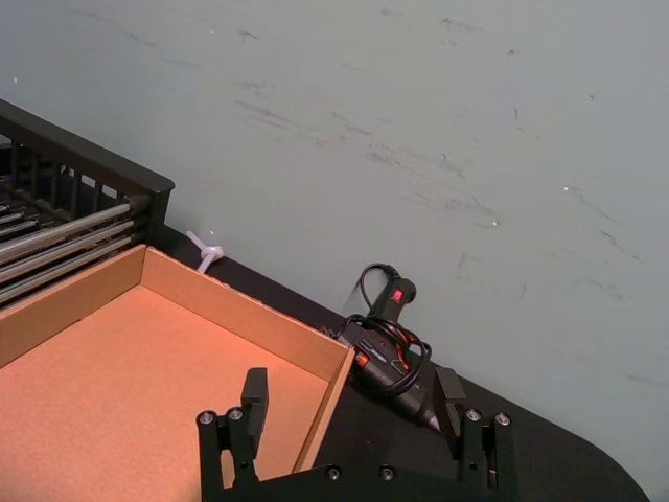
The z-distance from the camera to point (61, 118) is 47.3 centimeters.
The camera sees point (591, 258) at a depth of 35.5 centimeters.
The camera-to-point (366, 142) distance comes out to 37.7 centimeters.
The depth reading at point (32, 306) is 25.3 centimeters.
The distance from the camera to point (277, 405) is 30.0 centimeters.
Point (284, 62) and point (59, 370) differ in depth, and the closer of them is point (59, 370).
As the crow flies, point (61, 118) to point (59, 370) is 34.6 centimeters.
